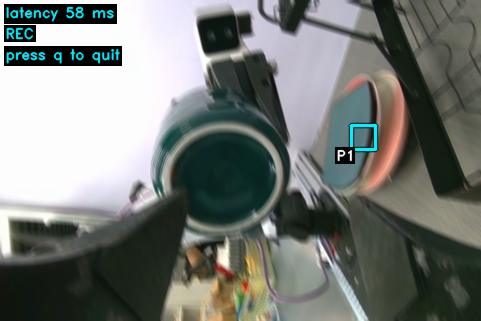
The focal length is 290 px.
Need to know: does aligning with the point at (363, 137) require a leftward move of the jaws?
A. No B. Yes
A.
